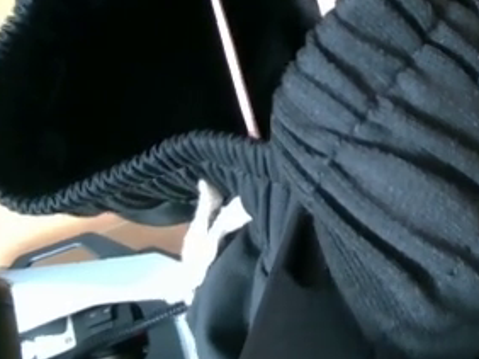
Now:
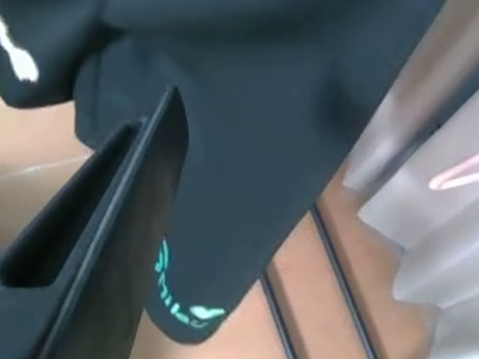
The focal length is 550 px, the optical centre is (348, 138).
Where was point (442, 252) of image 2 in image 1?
out of view
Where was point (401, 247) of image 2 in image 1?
out of view
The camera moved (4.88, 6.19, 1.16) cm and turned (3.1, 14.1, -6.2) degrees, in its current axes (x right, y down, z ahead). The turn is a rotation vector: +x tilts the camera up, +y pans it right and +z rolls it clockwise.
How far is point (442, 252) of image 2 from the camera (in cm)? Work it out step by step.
Same point in image 1: out of view, so can't triangulate
Estimated depth ≈ 109.1 cm
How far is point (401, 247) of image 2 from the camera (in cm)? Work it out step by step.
Same point in image 1: out of view, so can't triangulate
Estimated depth ≈ 128.9 cm
